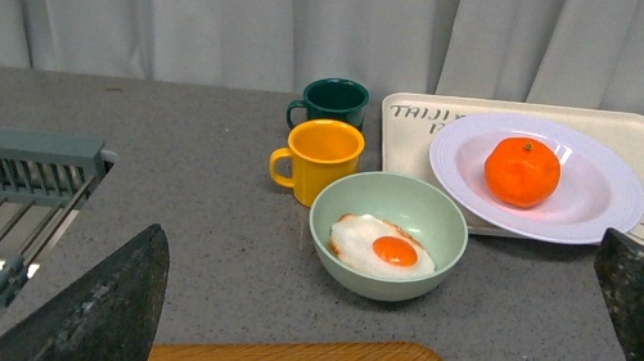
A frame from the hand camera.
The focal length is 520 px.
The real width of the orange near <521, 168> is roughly 7cm.
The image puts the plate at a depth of 57cm.
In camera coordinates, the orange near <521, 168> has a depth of 52cm.
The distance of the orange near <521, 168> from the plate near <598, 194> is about 12cm.
